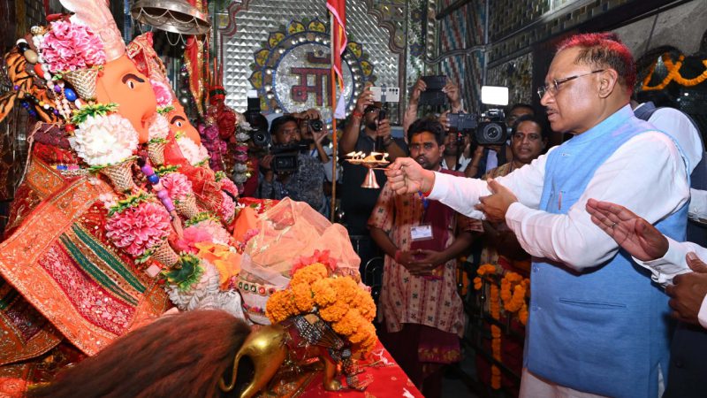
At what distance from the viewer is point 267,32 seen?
8.34 meters

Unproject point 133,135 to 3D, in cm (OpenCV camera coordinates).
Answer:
(-84, -24, 195)

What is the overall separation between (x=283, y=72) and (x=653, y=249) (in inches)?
289

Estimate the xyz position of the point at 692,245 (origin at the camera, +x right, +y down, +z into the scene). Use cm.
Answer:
(128, 18, 194)

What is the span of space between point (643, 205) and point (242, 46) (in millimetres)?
7438

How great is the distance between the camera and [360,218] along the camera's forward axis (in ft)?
17.1

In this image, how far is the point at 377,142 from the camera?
4.53 metres

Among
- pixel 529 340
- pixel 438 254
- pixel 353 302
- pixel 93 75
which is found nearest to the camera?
pixel 353 302

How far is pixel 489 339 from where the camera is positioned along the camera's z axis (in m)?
4.17

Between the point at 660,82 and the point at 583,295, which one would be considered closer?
the point at 583,295

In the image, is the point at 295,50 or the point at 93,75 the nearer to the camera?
the point at 93,75

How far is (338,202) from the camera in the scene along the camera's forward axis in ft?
21.4

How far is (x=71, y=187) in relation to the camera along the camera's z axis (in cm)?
190

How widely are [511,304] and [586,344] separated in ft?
4.95

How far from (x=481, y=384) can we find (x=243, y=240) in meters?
2.72

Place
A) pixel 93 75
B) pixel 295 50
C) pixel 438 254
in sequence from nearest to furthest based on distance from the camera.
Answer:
pixel 93 75 < pixel 438 254 < pixel 295 50

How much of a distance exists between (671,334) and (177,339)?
2.04 metres

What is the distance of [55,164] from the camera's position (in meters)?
1.95

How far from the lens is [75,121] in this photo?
6.13 ft

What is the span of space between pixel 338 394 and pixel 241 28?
7.63m

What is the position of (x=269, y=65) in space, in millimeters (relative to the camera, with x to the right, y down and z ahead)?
(-1376, -2168, 8328)

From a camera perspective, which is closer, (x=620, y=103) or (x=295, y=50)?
(x=620, y=103)

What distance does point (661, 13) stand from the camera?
13.8 feet
